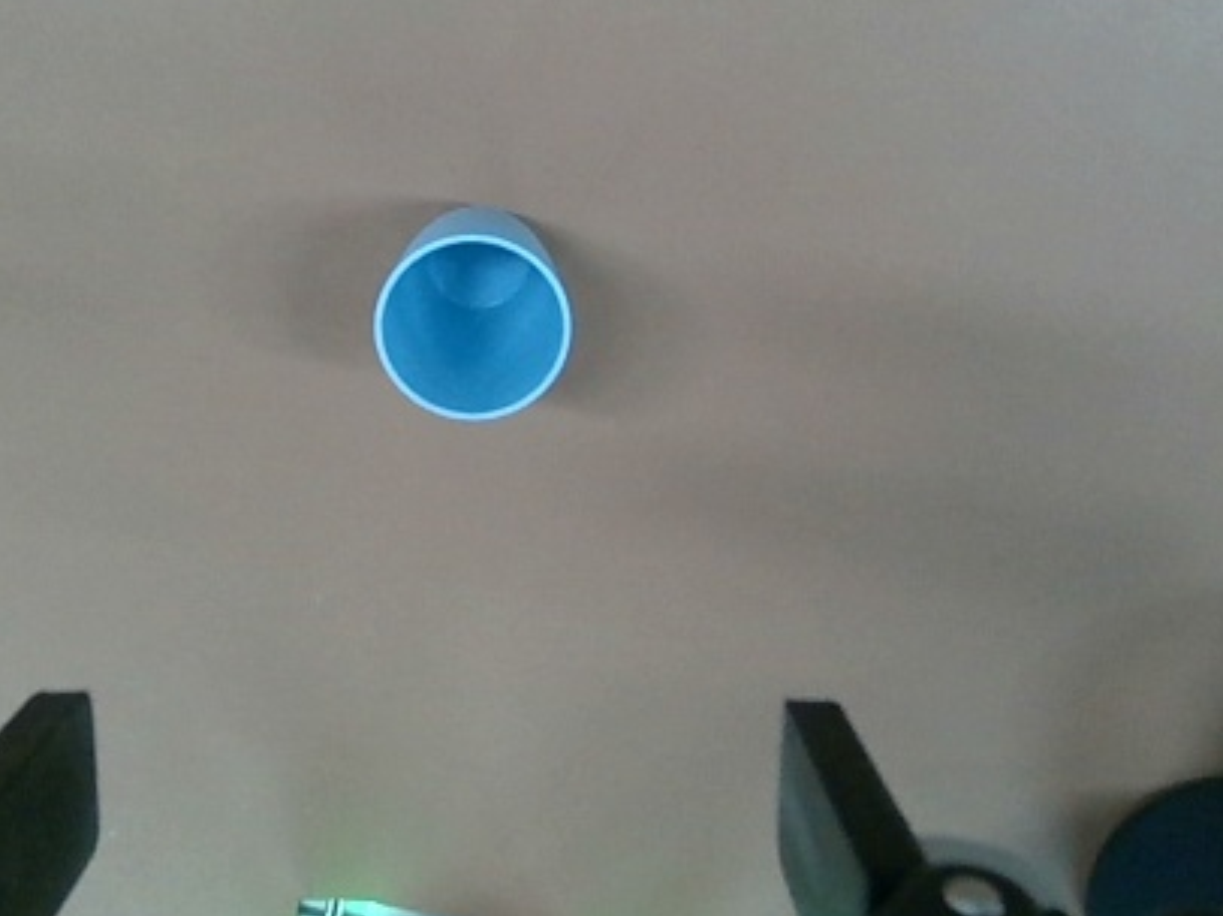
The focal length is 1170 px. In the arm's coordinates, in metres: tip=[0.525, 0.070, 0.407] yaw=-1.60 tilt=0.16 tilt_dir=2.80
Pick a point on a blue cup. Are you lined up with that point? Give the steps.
Blue cup: pixel (474, 305)
Going straight down, the gripper lands at: (535, 200)
Gap right in the image ≈ -0.031 m
Gap up in the image ≈ -0.050 m
Image right, in the arm's axes = (cos(yaw), sin(yaw)) = (cos(-1.60), sin(-1.60)) = (-0.029, -1.000)
Image up, in the arm's axes = (-sin(yaw), cos(yaw)) = (1.000, -0.029)
Move = gap right × image right + gap up × image up = -0.031 × (-0.029, -1.000) + (-0.050) × (1.000, -0.029) = (-0.049, 0.032) m
Goal = tip + move = (0.525, 0.070) + (-0.049, 0.032) = (0.476, 0.102) m
Distance to move = √((-0.049)² + 0.032²) = 0.059 m
Lined up (within 0.02 m)? 0.059 ≥ 0.02, so no
